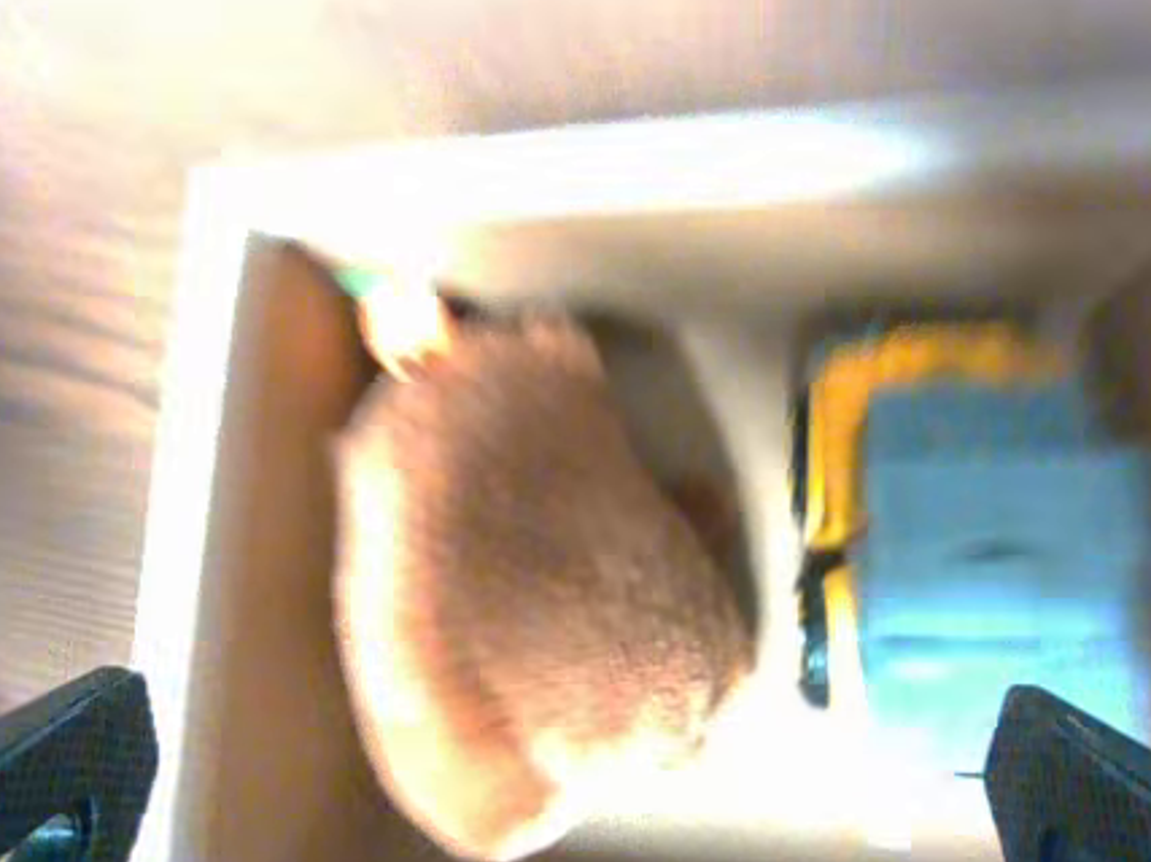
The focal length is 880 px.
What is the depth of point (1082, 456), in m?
0.151
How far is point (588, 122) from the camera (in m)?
0.260
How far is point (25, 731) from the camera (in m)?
0.074
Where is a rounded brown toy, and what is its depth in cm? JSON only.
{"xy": [526, 599], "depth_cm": 15.2}
